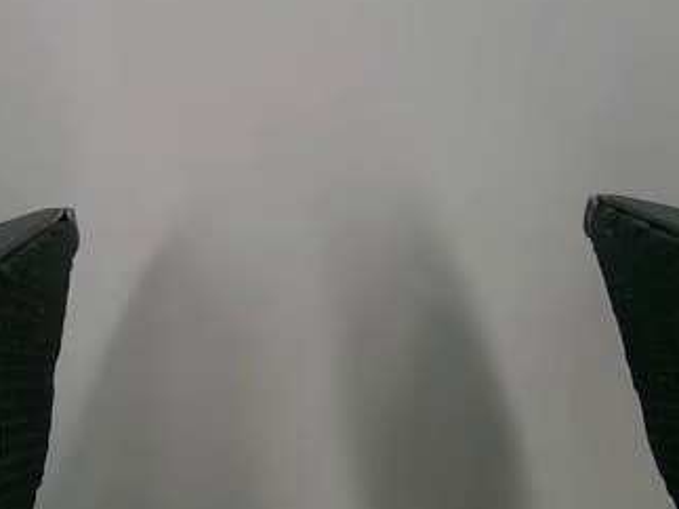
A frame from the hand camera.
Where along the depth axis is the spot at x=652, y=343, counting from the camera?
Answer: 0.09 m
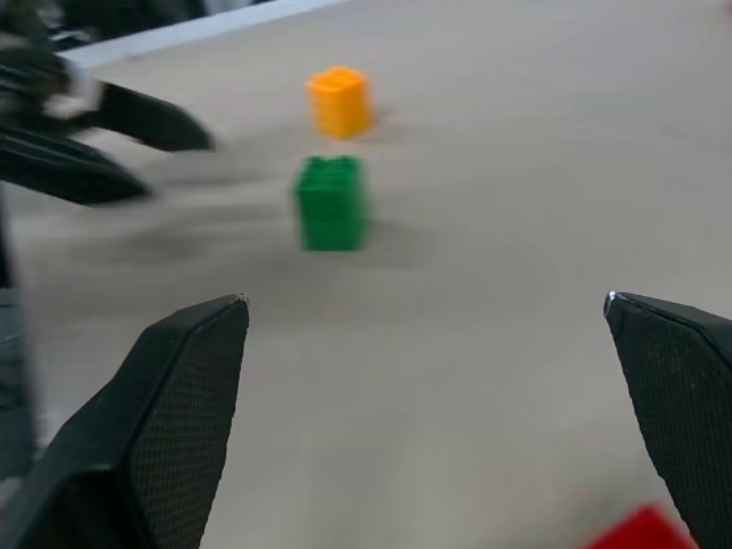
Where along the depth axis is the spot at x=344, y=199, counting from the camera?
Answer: 0.26 m
